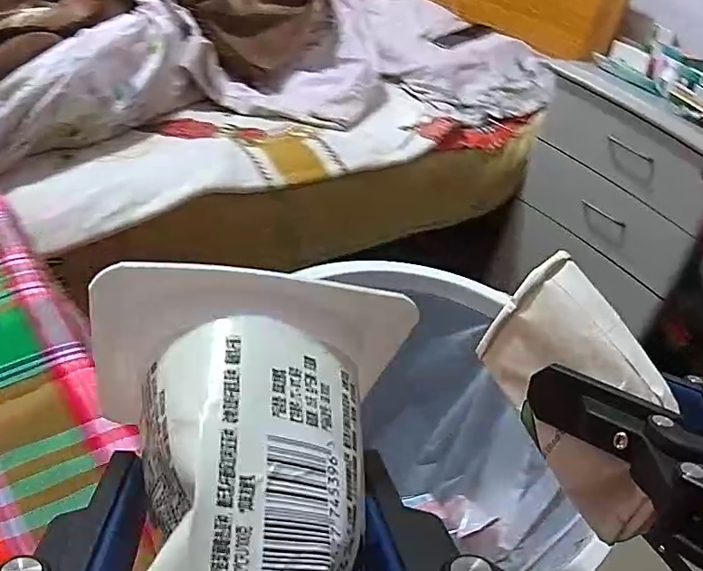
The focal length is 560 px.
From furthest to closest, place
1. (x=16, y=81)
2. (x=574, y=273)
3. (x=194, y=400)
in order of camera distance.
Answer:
(x=16, y=81) → (x=574, y=273) → (x=194, y=400)

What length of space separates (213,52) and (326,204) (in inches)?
12.68

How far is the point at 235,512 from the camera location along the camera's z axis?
71 millimetres

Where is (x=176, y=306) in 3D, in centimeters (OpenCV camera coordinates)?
(-3.0, 0.3, 9.2)

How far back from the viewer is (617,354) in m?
0.158

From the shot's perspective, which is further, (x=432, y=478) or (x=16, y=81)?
(x=16, y=81)

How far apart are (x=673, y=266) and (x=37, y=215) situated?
1004mm

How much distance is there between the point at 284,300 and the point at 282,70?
0.935 metres

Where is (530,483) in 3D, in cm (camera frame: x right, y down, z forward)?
(12.6, 13.0, 34.8)

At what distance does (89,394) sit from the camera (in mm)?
241

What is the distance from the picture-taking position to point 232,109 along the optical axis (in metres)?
0.860

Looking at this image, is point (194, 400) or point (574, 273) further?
point (574, 273)

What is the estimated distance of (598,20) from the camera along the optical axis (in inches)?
45.37

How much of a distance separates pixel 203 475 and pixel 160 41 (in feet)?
2.742

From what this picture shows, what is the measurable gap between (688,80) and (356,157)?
74.4 cm

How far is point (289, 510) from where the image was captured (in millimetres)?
75

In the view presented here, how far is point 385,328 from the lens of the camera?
104 millimetres

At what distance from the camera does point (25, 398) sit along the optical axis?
22.9 cm

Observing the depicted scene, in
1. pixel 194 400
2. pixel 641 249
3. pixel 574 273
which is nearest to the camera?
pixel 194 400

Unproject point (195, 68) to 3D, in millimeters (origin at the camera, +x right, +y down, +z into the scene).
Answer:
(-235, -350, 818)

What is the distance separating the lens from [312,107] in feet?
2.921

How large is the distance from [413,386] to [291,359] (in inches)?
12.15

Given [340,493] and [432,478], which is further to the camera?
[432,478]
